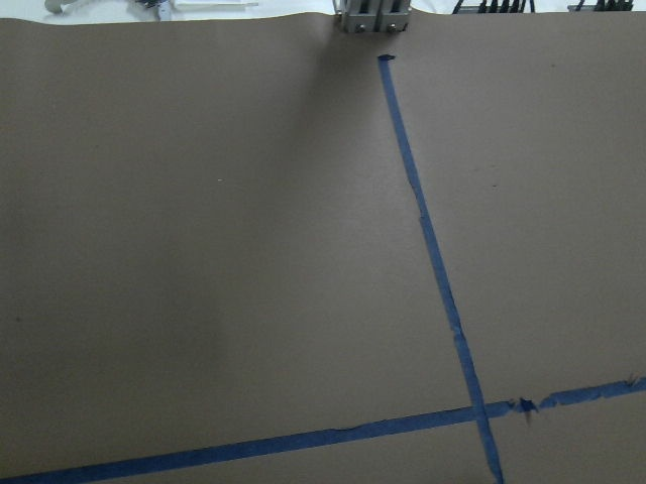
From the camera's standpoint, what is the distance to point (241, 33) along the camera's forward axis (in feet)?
1.52

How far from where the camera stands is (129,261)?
1.187 feet

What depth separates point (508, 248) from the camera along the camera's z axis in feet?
1.32

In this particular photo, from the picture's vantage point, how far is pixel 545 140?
17.80 inches

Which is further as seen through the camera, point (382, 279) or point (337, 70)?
point (337, 70)

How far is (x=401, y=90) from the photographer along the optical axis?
457 millimetres

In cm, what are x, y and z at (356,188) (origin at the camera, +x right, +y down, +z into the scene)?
(2.9, -4.9, 40.9)

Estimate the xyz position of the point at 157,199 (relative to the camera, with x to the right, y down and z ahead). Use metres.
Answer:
(-0.136, -0.037, 0.385)

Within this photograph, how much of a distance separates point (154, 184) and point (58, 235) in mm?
83

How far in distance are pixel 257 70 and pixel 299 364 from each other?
0.915ft

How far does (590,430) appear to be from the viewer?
349 mm

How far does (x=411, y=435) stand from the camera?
1.096 feet

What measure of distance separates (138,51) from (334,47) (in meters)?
0.19

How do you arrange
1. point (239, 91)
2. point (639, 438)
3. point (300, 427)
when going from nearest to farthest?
point (300, 427)
point (639, 438)
point (239, 91)

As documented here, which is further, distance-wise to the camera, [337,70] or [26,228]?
[337,70]

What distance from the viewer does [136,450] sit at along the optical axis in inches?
12.27

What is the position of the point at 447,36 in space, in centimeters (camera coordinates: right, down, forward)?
(13.0, -21.8, 49.2)

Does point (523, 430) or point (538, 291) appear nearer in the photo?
point (523, 430)

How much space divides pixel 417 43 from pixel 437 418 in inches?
14.29

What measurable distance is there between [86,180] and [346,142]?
0.732ft

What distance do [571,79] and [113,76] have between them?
1.492 ft

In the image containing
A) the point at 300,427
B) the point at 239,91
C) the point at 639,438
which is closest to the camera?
the point at 300,427

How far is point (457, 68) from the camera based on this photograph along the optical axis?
0.48 metres
